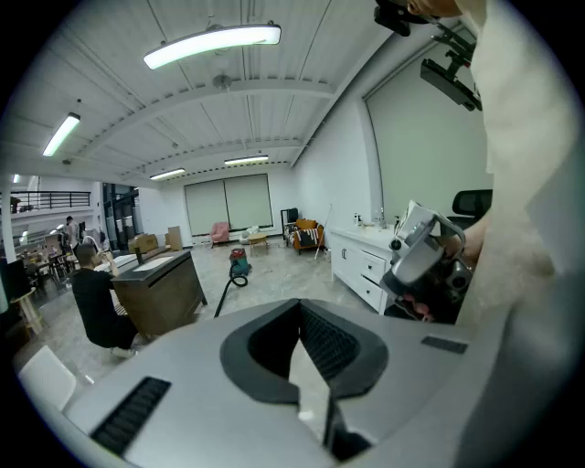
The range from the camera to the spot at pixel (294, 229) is 3.64 m.
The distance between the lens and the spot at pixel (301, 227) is 3.84 m.
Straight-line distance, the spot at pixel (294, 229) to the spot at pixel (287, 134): 2.42 m.
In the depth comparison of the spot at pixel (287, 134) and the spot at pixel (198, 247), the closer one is the spot at pixel (287, 134).
